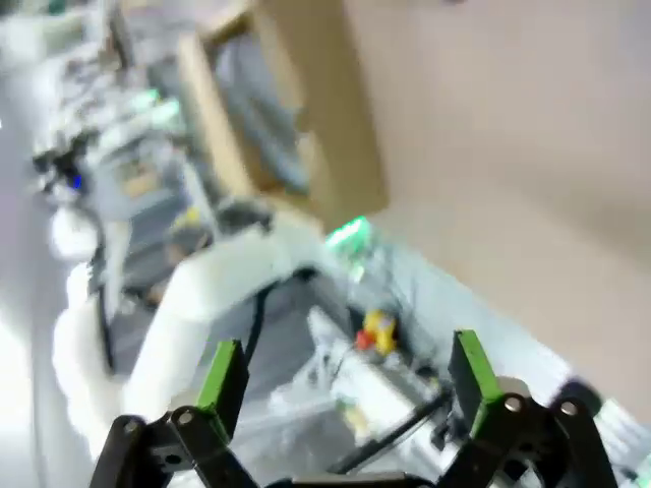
Operator: Which of the two, point column 14, row 173 or point column 587, row 140, is further from the camera?
Robot: Point column 14, row 173
Operator: Which of the two, point column 396, row 17 or point column 615, row 346, is further from the camera?
Robot: Point column 396, row 17
Operator: Which of the two, point column 82, row 320 or point column 547, row 120, is further from the camera?
Robot: Point column 82, row 320
Operator: Depth estimate for point column 10, row 190, please.
Robot: 2894 mm
